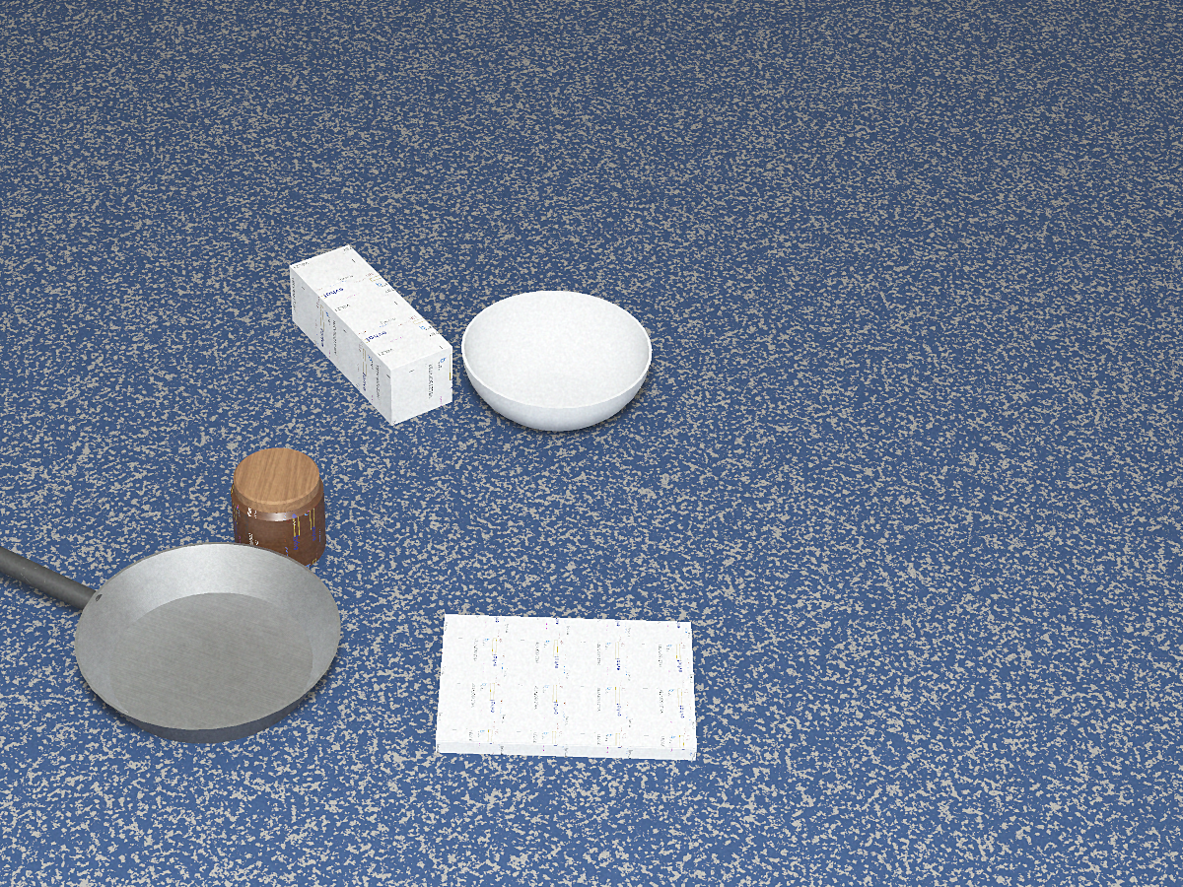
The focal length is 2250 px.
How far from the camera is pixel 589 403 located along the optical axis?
93.97 inches

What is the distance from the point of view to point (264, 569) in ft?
7.015

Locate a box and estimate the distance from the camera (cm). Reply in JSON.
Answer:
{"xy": [372, 334], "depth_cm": 234.5}

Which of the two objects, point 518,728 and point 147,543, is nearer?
point 518,728

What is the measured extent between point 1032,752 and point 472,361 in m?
0.722

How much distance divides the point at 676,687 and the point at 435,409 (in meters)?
0.473

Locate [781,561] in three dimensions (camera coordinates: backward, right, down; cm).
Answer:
(-222.0, 18.7, 11.6)

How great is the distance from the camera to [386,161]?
2728 millimetres

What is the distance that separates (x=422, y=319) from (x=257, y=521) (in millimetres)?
345

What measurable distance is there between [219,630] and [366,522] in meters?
0.203

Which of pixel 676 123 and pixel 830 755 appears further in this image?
pixel 676 123

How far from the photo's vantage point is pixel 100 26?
2.940 m

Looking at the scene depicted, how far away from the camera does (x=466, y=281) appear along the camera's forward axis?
2.550m

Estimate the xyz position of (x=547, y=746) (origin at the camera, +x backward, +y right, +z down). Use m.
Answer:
(-2.006, -0.039, 0.270)

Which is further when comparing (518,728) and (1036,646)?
(1036,646)

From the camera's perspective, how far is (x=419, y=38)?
295.0cm

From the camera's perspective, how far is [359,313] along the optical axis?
237.0cm

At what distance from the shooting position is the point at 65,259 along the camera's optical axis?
2.548m

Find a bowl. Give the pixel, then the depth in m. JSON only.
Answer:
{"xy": [556, 359], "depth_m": 2.434}
